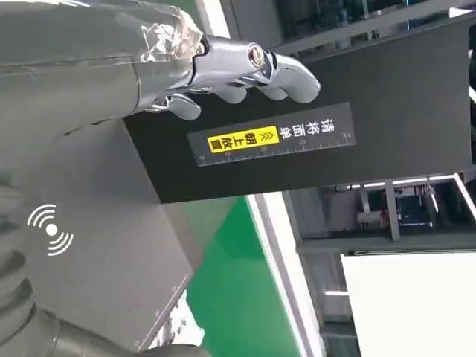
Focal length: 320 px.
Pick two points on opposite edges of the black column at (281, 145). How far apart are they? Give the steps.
Actual size: about 40.0 cm
Endpoints: (152, 182), (466, 93)
Size in pixels = sqrt((466 - 152)^2 + (182 - 93)^2) = 326 px
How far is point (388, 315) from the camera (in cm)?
278.0
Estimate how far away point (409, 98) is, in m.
0.312
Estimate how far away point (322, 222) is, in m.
3.209
